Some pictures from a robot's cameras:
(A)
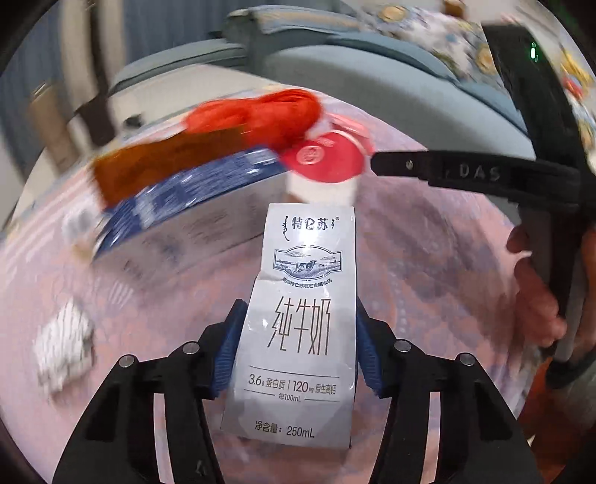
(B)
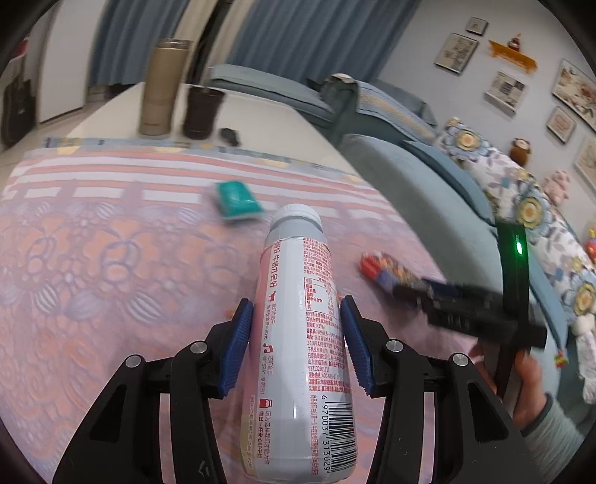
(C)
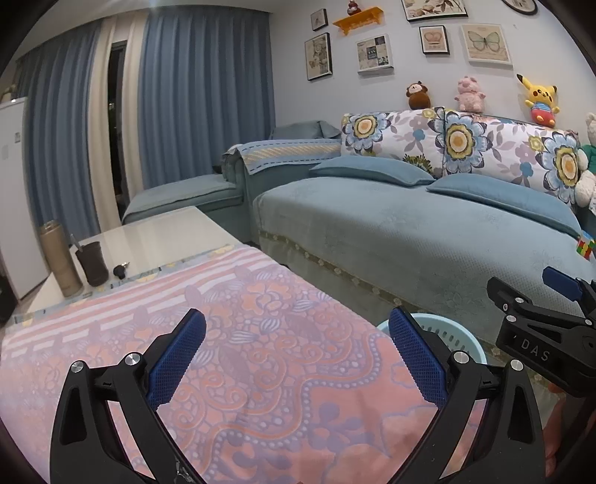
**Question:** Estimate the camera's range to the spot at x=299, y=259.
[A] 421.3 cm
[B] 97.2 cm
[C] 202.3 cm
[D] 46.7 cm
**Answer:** B

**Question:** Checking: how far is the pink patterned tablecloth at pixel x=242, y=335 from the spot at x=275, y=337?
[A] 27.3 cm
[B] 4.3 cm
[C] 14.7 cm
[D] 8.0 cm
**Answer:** B

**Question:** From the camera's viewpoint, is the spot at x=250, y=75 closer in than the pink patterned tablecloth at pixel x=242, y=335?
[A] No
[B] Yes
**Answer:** A

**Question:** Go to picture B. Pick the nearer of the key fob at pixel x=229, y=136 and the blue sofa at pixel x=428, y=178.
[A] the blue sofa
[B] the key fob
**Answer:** B

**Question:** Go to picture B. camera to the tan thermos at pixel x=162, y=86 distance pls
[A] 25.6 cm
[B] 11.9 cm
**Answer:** A

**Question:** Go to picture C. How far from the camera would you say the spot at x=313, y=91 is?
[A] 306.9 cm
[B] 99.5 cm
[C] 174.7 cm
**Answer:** C

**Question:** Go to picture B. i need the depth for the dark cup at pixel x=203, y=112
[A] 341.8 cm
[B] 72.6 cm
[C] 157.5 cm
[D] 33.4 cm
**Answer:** D

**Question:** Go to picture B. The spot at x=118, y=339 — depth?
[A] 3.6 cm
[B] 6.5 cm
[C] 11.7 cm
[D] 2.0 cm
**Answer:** C

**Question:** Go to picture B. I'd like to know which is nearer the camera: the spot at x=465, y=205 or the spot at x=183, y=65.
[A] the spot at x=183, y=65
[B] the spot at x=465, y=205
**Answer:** A

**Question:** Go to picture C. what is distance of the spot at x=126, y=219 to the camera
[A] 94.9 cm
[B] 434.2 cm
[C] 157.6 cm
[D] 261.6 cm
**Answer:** A

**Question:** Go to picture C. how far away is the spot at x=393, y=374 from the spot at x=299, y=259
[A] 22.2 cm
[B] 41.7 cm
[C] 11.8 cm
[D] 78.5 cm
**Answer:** D

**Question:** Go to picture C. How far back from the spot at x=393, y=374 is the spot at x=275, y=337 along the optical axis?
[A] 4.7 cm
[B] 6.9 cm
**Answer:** B

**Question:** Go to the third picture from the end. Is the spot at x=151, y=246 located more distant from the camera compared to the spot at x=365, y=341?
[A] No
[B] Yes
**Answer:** B

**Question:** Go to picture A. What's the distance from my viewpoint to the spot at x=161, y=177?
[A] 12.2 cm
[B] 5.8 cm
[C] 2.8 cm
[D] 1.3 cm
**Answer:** A

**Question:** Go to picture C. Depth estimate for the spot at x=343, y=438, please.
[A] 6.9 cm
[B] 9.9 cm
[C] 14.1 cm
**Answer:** C

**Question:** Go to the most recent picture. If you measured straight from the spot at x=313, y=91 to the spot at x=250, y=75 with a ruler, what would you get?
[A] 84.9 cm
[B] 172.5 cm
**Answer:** A

